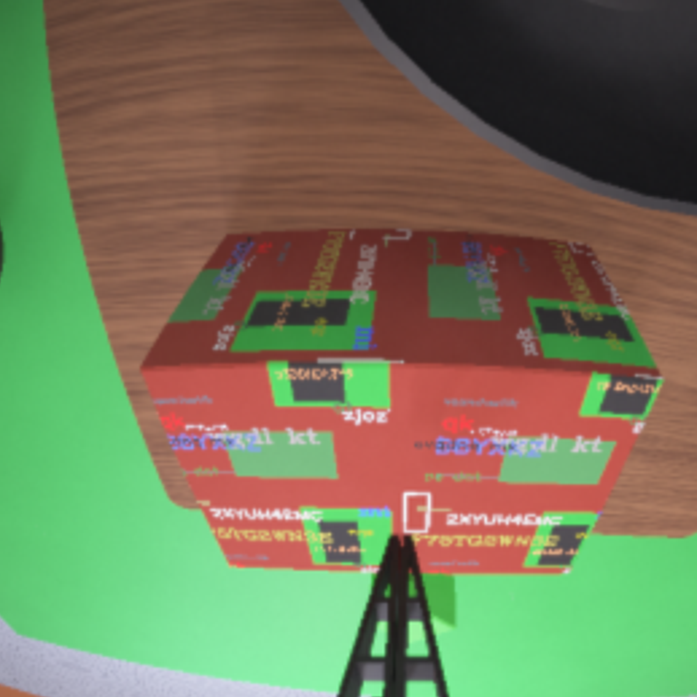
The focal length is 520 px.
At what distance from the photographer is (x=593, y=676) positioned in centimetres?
43.6

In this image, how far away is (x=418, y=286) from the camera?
14.5 cm

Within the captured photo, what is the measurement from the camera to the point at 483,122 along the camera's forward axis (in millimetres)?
96

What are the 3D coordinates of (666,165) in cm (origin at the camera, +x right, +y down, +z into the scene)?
(7.5, -5.2, 11.0)

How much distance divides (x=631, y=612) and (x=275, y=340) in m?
0.38

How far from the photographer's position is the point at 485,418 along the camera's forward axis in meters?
0.12

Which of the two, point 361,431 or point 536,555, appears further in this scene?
point 536,555

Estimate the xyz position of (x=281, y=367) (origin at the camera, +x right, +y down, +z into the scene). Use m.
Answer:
(-0.015, 0.004, 0.120)

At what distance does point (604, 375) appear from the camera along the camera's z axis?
112mm

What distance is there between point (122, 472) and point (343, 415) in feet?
0.67

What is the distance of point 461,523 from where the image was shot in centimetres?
15.0

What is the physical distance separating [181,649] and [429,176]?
49.9 cm

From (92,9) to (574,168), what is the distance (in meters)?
0.16

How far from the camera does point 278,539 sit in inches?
6.46

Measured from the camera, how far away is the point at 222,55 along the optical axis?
0.487 feet
